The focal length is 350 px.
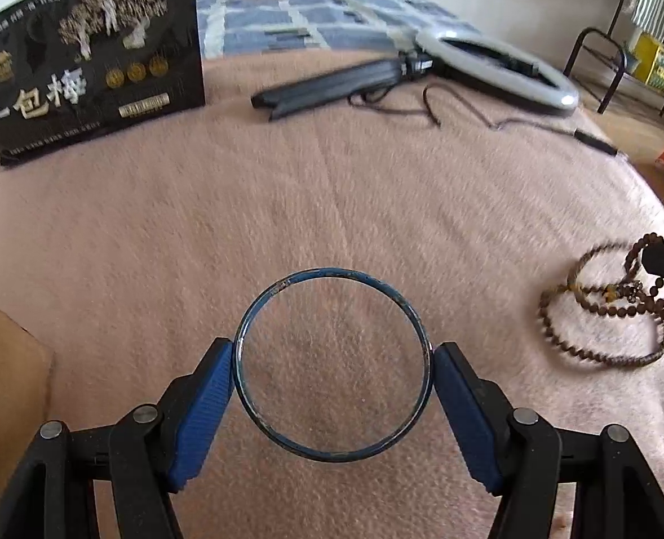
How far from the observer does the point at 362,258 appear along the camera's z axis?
7.55 inches

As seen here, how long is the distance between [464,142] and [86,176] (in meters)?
0.31

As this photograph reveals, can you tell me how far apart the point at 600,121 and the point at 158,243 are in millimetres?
1711

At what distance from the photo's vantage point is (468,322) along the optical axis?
0.17 m

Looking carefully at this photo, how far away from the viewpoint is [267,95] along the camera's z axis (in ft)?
0.84

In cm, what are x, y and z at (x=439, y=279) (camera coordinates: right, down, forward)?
(6.0, 0.6, 18.8)

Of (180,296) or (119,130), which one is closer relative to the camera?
(180,296)

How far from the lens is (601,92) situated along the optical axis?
4.263 ft

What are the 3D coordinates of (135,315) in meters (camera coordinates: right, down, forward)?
(-0.102, 0.025, 0.159)

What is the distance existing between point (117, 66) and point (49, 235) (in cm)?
14.6

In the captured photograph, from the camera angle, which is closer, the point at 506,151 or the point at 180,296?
the point at 180,296

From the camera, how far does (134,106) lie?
0.783 ft

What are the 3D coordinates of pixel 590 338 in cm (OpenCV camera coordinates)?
(16.1, 4.5, 17.0)

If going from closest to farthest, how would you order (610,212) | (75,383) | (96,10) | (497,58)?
1. (75,383)
2. (96,10)
3. (610,212)
4. (497,58)

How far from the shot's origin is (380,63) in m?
0.29

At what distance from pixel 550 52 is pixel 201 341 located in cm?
217.4

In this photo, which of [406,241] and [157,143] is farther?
[157,143]

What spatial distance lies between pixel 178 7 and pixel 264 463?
12.25 inches

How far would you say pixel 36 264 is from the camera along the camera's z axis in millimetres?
167

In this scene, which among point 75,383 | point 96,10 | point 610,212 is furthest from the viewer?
point 610,212

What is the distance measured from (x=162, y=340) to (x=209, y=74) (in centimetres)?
27.8

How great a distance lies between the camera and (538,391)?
0.497 ft

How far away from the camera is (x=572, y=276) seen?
0.20m
